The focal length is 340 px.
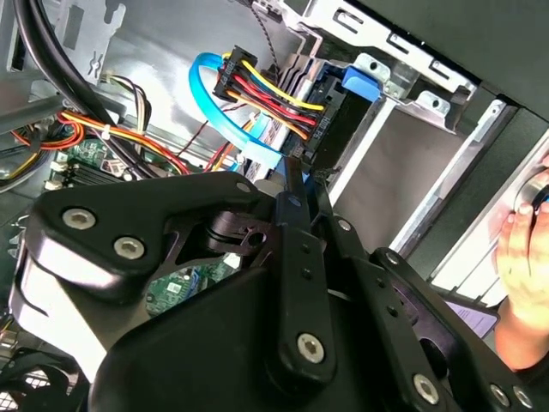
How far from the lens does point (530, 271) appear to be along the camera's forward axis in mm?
355

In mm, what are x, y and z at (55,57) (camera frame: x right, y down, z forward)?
(-114, -76, 176)

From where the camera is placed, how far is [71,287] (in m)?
0.067

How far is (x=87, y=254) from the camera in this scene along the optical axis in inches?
2.52

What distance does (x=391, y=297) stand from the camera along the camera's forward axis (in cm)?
8.8

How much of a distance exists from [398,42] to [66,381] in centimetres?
39.1

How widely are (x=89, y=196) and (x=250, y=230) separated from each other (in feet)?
0.165

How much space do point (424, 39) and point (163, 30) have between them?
22.1cm

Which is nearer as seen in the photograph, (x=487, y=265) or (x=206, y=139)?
(x=206, y=139)

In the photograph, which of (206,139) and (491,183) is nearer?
(491,183)

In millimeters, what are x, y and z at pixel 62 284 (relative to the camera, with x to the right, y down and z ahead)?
(-42, 16, 67)

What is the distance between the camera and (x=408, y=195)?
8.62 inches

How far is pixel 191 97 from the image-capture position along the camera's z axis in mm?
301

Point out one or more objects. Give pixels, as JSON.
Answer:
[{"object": "carrier", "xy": [306, 179]}]

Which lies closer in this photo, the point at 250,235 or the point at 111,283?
the point at 111,283

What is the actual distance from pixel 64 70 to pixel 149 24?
0.118m

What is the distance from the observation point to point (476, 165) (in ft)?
0.518

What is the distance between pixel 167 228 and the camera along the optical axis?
0.279ft
